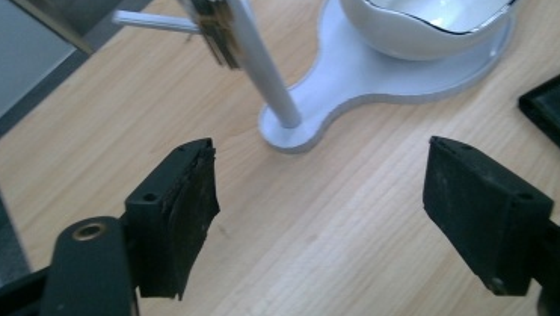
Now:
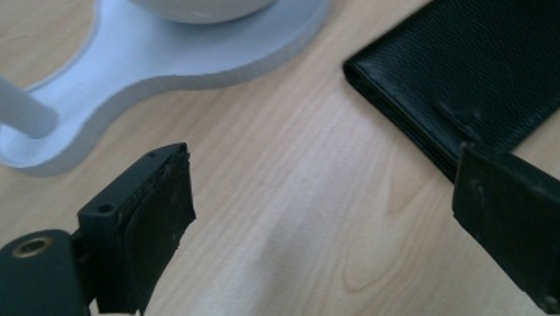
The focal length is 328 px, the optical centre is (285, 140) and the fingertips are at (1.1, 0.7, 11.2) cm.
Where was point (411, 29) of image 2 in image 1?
out of view
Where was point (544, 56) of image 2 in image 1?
out of view
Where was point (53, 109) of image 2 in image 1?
[298, 108]
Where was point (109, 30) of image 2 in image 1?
[331, 54]
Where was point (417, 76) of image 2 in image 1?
out of view
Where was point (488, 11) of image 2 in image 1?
out of view
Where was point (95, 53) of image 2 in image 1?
[323, 70]
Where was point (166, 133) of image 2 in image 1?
[374, 134]
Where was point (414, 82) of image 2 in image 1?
out of view
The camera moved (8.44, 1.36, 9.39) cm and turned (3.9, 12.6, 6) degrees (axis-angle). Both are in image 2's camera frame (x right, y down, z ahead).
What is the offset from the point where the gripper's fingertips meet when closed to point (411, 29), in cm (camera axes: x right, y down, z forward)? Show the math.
Match in image 1: out of view, so can't triangulate
Depth ≈ 18.8 cm
Right of the camera = (x - centre x) × depth / focal length = (411 - 285) × 18.8 / 328 = 7.2 cm
Down from the camera = (y - centre y) × depth / focal length = (29 - 140) × 18.8 / 328 = -6.4 cm
Offset = (right, down, depth) - fingertips = (7.2, -6.4, 18.8) - (1.1, 0.7, 11.2) = (6.1, -7.1, 7.6) cm
Would closing now pinch that exact spot? no
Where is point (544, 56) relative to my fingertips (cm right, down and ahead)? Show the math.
Match in image 1: out of view, so can't triangulate
Depth ≈ 17.9 cm
Right of the camera ≈ 14.3 cm
Down from the camera ≈ -4.6 cm
Offset = (right, down, depth) - fingertips = (14.3, -4.6, 17.9) - (1.1, 0.7, 11.2) = (13.2, -5.3, 6.7) cm
Would closing now pinch that exact spot? no
